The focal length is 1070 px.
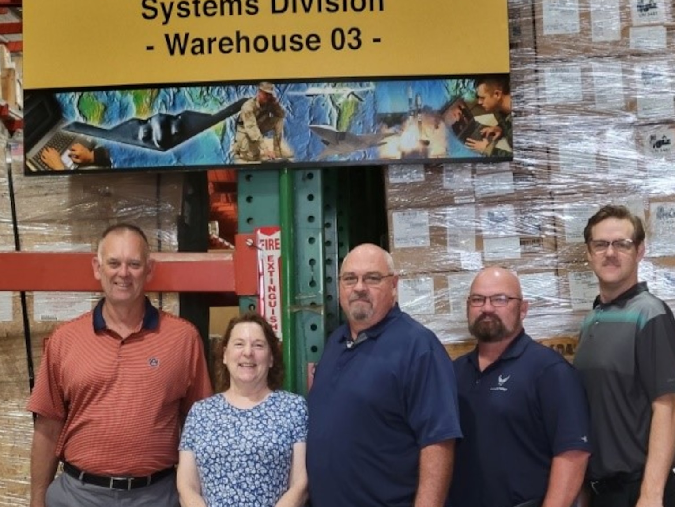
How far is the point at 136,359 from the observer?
3.73 m

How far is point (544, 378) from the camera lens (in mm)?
3522

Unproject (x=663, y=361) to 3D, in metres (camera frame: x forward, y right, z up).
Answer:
(3.51, 1.06, -0.35)

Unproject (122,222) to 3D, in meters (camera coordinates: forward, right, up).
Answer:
(4.38, -0.89, 0.13)

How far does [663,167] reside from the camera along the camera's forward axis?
4.21m

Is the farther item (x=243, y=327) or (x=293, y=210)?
(x=293, y=210)

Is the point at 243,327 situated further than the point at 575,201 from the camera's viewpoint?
No

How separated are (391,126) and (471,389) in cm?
112

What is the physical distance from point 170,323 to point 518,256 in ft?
4.50

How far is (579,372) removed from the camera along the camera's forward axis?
3.70 meters

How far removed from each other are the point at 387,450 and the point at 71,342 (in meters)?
1.23

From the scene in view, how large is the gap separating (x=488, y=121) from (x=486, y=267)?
0.58m

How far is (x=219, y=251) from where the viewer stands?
434 cm

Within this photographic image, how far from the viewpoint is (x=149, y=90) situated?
414 cm

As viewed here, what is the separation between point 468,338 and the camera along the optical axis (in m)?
4.12

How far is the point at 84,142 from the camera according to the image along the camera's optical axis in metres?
4.17

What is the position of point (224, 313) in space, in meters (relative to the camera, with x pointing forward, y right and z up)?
(7.43, -0.79, -0.42)

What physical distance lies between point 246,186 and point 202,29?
0.64m

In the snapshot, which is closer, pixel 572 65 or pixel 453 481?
pixel 453 481

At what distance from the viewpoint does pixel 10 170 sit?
4.46 meters

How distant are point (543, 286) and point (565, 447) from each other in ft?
2.91
